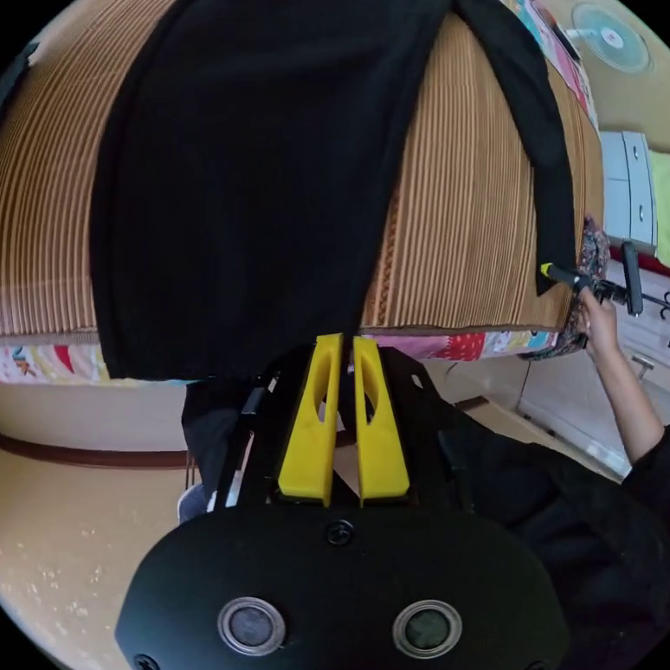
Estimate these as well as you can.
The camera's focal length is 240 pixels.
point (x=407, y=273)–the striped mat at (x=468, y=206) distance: 12.2 centimetres.
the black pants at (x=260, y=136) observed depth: 14.0 centimetres.
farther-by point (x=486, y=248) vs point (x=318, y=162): 10.3 centimetres.
